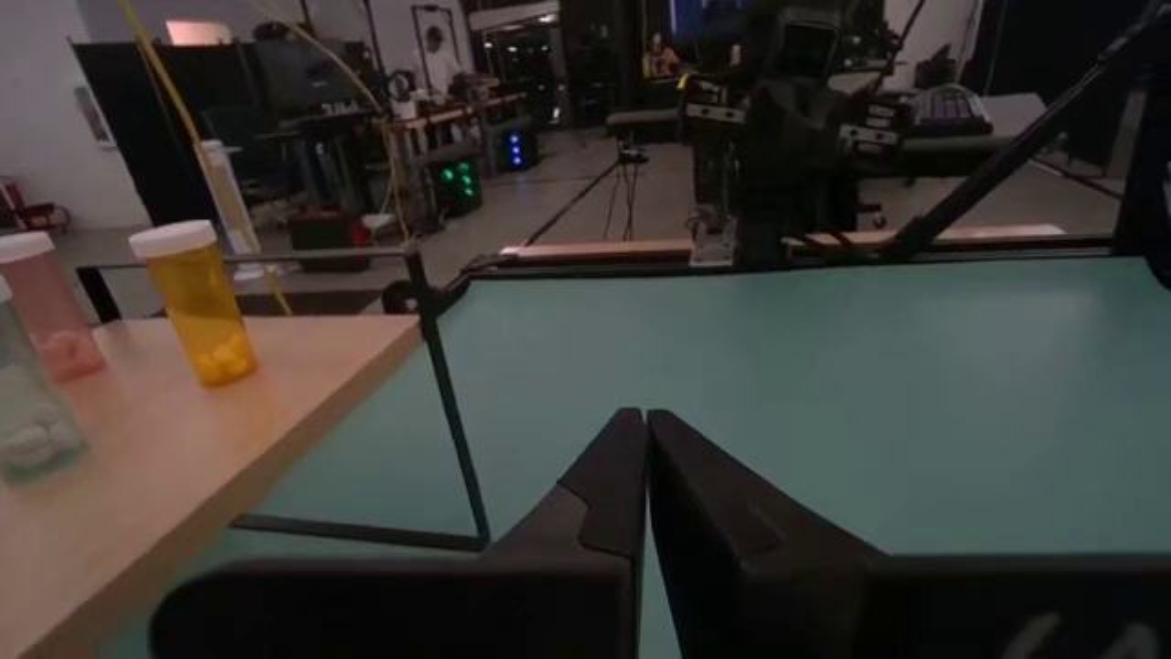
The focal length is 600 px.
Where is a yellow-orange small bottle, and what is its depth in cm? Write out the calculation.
Location: (176, 248)
Endpoints: (165, 225), (241, 376)
Apparent size = sqrt((241 - 165)^2 + (376 - 225)^2) = 169 px
Real size: about 6.3 cm
Distance = focal length * real size / apparent size = 600 * 6.3 / 169 = 22.4 cm
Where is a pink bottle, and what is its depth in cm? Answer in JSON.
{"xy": [55, 326], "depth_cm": 25.3}
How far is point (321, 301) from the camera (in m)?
3.602
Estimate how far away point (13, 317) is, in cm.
18.1
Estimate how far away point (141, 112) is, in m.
4.516
